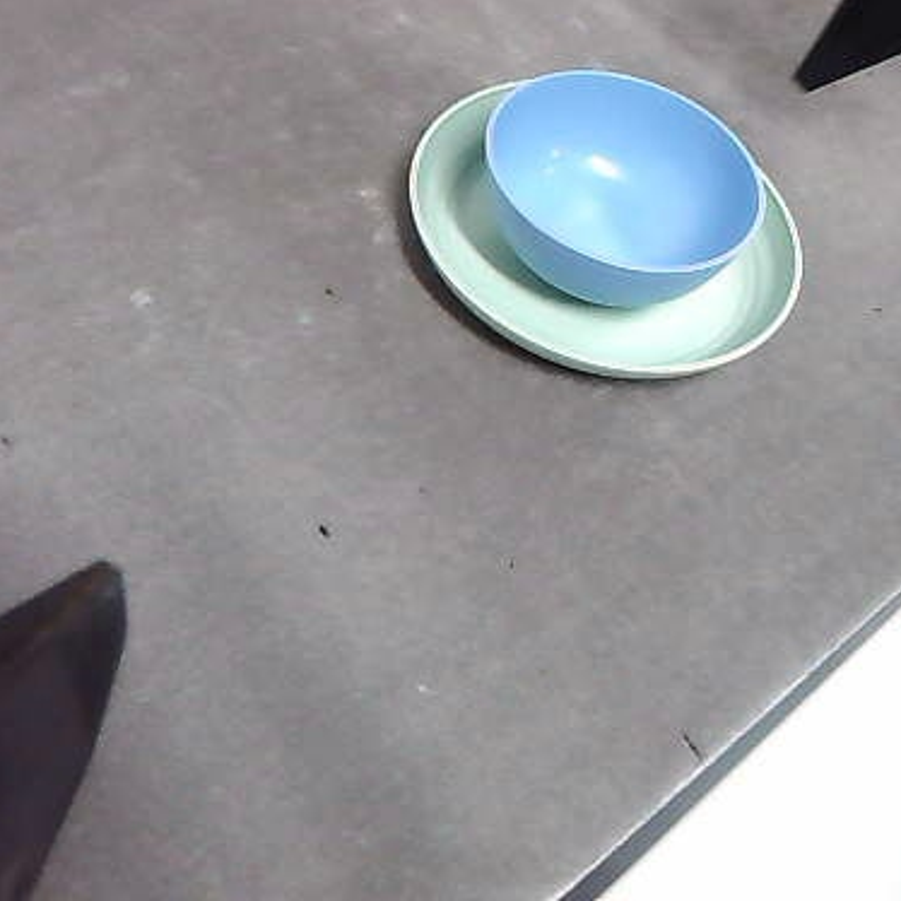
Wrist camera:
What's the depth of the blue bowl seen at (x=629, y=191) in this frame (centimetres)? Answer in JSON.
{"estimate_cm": 56.8}
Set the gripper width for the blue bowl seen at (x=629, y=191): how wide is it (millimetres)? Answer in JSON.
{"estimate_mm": 133}
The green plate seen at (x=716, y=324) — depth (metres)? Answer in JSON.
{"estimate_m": 0.535}
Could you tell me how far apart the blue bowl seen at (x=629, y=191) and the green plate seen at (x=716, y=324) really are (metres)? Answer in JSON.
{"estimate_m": 0.086}
